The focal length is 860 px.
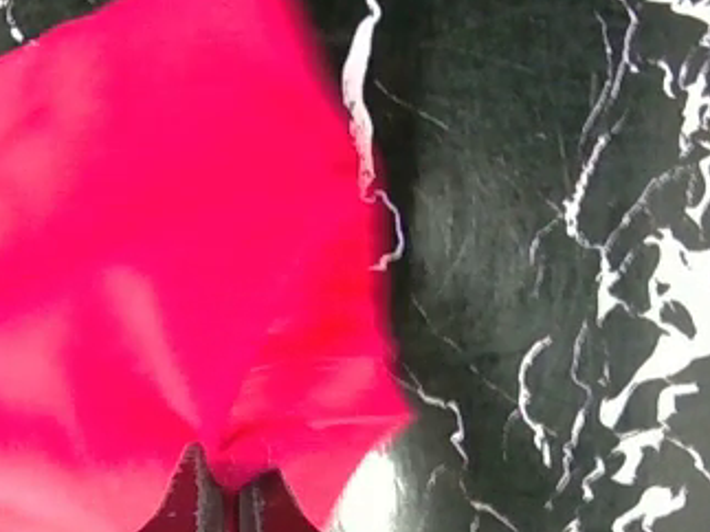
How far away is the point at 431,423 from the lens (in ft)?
0.863

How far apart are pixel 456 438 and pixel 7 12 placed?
17.9cm

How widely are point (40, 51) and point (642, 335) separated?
0.619 ft

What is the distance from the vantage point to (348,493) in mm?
267

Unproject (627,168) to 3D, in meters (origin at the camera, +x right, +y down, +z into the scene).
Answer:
(0.073, -0.026, 0.250)

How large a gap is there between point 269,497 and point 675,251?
0.176 meters

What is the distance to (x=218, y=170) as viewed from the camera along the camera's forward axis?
0.232 metres

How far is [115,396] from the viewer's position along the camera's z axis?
8.48 inches

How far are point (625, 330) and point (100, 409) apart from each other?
0.151 m

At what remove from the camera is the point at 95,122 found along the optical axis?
23.2 cm

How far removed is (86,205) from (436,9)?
106 millimetres

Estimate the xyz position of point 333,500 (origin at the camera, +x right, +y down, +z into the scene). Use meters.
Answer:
(-0.007, 0.071, 0.258)

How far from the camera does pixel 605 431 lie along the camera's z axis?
0.265 meters

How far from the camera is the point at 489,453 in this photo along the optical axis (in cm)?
26.6

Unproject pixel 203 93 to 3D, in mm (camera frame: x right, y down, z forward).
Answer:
(-41, -46, 233)

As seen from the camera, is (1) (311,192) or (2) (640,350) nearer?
(1) (311,192)

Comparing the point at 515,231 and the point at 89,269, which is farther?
the point at 515,231

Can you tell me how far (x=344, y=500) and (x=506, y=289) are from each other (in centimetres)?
8.2

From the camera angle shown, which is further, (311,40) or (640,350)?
(640,350)

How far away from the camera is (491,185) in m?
0.249

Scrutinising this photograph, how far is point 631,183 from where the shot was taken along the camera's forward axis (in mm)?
251
